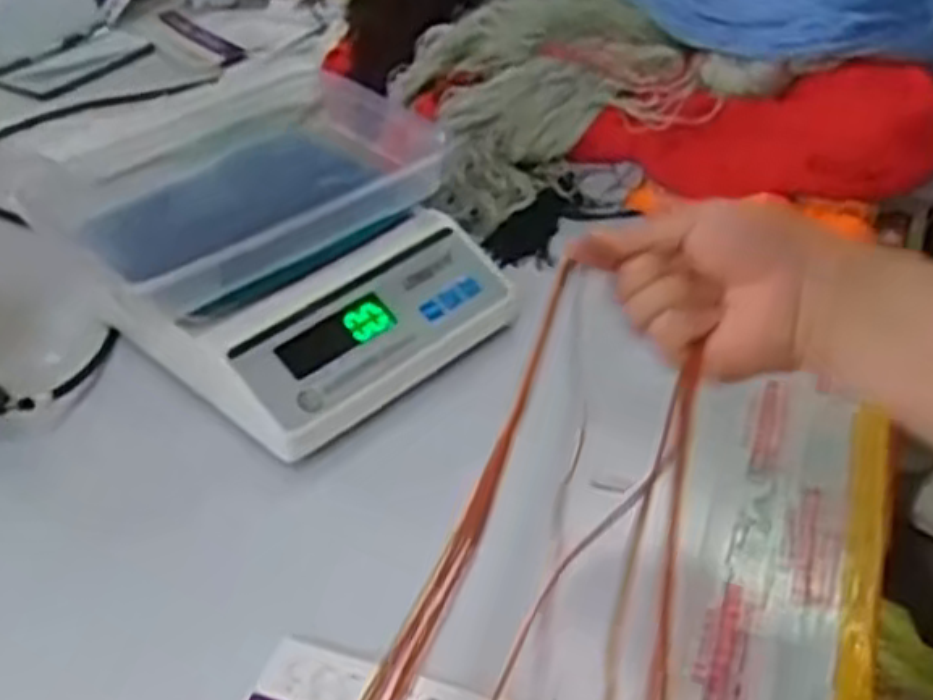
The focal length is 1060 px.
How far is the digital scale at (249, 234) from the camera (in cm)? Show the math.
Edge pixels: (119, 332), (433, 123)
True size: about 24.5 cm
Size in the image = sqrt((433 - 119)^2 + (332 - 123)^2) = 377 px
Depth = focal length * true size / size in the image = 1060 * 24.5 / 377 = 68.9 cm
